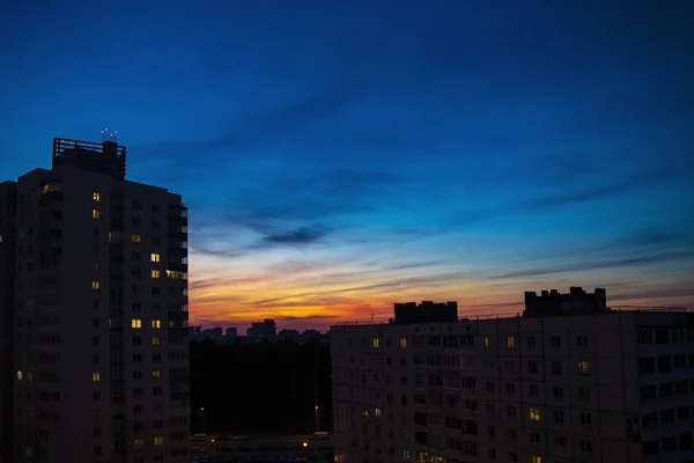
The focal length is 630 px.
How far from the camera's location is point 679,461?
201 feet

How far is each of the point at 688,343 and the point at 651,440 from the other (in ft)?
39.3

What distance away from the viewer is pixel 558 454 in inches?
2566

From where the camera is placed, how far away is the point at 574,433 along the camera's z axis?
6378 centimetres

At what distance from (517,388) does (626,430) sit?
1337 centimetres

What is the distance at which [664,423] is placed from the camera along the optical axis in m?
60.1

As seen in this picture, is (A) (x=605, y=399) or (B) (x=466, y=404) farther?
(B) (x=466, y=404)

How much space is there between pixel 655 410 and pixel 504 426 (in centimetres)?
1716

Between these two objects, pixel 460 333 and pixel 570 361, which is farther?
pixel 460 333

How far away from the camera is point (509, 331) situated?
71938mm

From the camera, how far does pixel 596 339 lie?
6266 cm

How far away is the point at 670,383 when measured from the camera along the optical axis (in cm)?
6172

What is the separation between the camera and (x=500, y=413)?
7206cm

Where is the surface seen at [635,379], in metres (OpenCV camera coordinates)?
(26.93, 13.76, 58.84)

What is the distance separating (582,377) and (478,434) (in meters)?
16.5

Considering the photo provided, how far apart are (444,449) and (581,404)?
72.3ft

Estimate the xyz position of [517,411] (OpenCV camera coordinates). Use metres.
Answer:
(18.95, 19.98, 70.06)

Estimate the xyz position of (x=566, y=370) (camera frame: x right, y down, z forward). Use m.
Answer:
(22.68, 14.42, 65.25)

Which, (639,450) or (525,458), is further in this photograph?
(525,458)

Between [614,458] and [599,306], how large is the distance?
1930 centimetres

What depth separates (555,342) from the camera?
66688 millimetres
